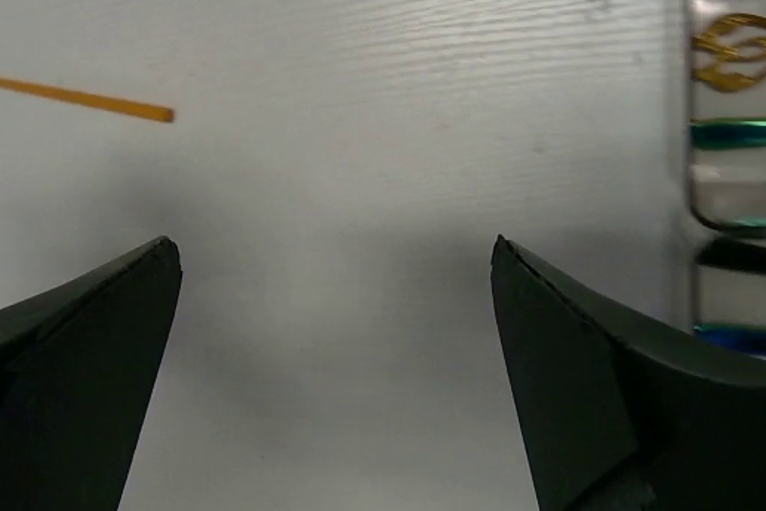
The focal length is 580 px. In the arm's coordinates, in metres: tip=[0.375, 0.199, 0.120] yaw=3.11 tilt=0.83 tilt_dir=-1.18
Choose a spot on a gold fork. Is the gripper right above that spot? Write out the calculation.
Gold fork: pixel (759, 49)
Where the gripper would land: (449, 194)
Offset right in the image ≈ 0.106 m
Offset up in the image ≈ 0.058 m
Image right, in the arm's axes = (cos(yaw), sin(yaw)) = (cos(3.11), sin(3.11)) = (-1.000, 0.032)
Image up, in the arm's axes = (-sin(yaw), cos(yaw)) = (-0.032, -1.000)
Move = offset right × image right + offset up × image up = 0.106 × (-1.000, 0.032) + 0.058 × (-0.032, -1.000) = (-0.108, -0.055) m
Goal = tip + move = (0.375, 0.199) + (-0.108, -0.055) = (0.267, 0.144) m
Distance to move = √((-0.108)² + (-0.055)²) = 0.121 m
Lined up (within 0.02 m)? 0.121 ≥ 0.02, so no
